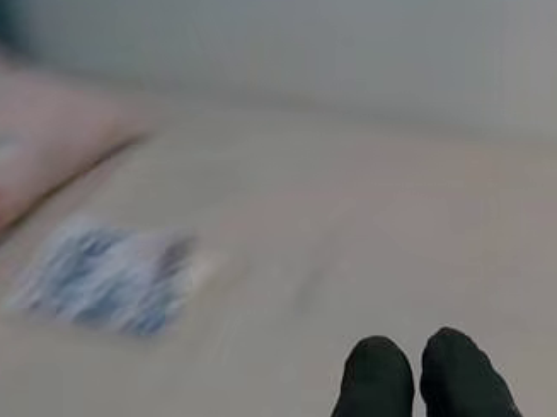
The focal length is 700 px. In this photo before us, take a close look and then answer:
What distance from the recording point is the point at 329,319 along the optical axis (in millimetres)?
764

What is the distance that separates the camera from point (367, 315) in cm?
76.8

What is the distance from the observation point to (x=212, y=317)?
775 mm

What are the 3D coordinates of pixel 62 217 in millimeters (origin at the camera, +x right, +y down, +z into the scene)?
(-293, 14, 991)

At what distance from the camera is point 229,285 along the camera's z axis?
0.82 meters

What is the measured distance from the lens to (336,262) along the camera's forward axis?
0.86 m

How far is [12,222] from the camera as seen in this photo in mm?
963

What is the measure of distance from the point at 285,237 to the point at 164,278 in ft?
0.55

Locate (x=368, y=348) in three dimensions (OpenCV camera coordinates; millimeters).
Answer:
(14, 21, 104)

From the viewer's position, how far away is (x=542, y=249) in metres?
0.87

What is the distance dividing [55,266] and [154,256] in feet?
0.38

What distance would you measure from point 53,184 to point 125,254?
0.22 metres

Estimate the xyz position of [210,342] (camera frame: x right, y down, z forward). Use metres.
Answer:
(-0.071, 0.143, 0.738)

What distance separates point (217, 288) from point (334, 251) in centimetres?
16.0

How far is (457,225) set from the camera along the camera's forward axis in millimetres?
927

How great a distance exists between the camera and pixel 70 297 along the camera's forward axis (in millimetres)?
812
